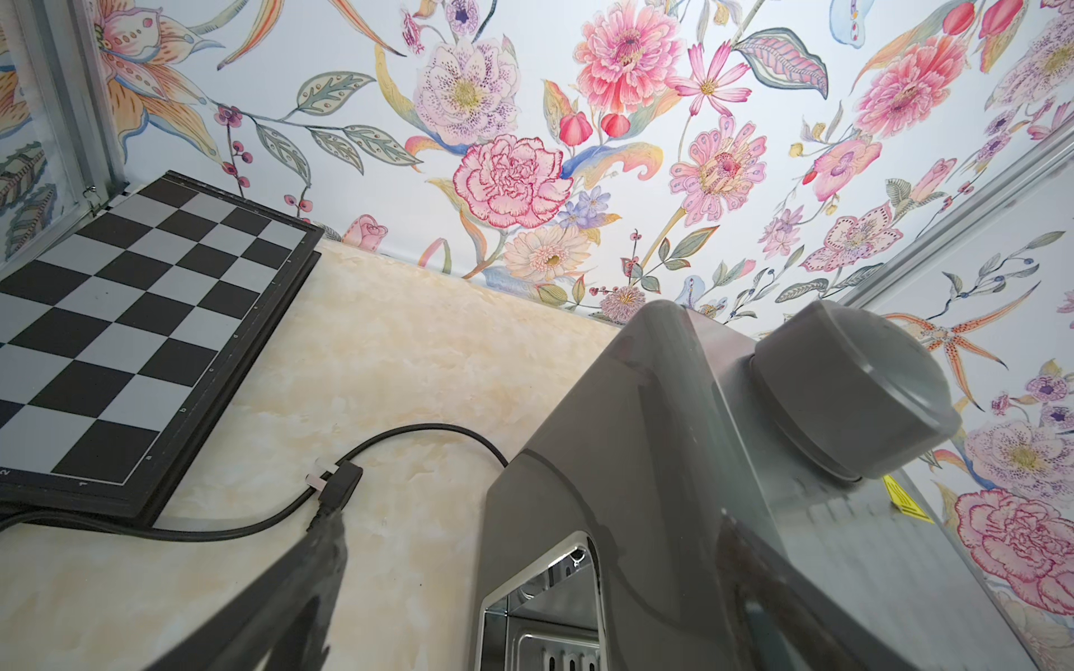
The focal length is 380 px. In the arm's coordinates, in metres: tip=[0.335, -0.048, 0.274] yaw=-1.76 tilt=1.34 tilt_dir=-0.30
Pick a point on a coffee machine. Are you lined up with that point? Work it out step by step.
Coffee machine: pixel (668, 464)
Where the gripper would land, going straight down: below the picture
Offset right in the picture ≈ 0.062 m
Offset up in the picture ≈ 0.038 m
Picture right, in the arm's axes = (cos(yaw), sin(yaw)) = (cos(-1.76), sin(-1.76)) = (-0.188, -0.982)
Picture up, in the arm's axes = (-sin(yaw), cos(yaw)) = (0.982, -0.188)
Move = offset right × picture right + offset up × picture up = 0.062 × (-0.188, -0.982) + 0.038 × (0.982, -0.188) = (0.026, -0.068) m
Goal = tip + move = (0.335, -0.048) + (0.026, -0.068) = (0.361, -0.116) m
Length of the move = √(0.026² + (-0.068)²) = 0.073 m
Lined up (within 0.02 m)? 0.073 ≥ 0.02, so no
